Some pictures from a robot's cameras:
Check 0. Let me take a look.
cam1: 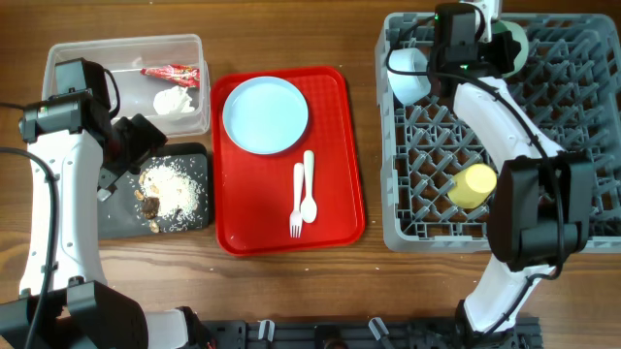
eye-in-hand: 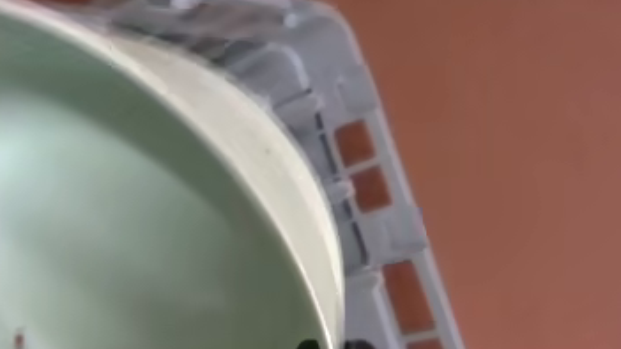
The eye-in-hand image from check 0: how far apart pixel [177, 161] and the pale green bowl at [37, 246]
My estimate is 0.048 m.
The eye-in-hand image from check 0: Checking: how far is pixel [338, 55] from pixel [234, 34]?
It comes to 0.070 m.
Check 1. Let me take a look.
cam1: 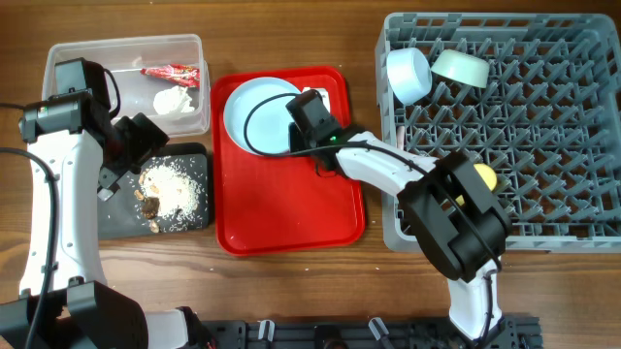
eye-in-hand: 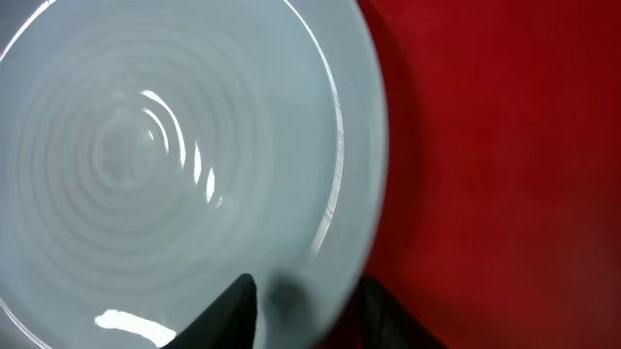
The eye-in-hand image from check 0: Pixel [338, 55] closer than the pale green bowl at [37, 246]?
no
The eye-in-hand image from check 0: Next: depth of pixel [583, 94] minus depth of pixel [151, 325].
Pixel [583, 94] sits 0.288 m further back.
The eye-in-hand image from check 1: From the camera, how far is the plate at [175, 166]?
Roughly 0.116 m from the viewpoint.
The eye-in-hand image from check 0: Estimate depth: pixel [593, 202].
Pixel [593, 202] sits about 0.440 m away.
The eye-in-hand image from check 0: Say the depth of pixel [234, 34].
It's 0.334 m away.
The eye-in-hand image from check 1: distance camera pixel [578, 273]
I'd say 0.090 m.
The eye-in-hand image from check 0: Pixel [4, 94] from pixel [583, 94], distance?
About 0.422 m apart.
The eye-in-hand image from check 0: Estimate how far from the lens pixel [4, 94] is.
Depth: 0.127 m.
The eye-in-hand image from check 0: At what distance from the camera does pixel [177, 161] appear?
About 0.130 m.
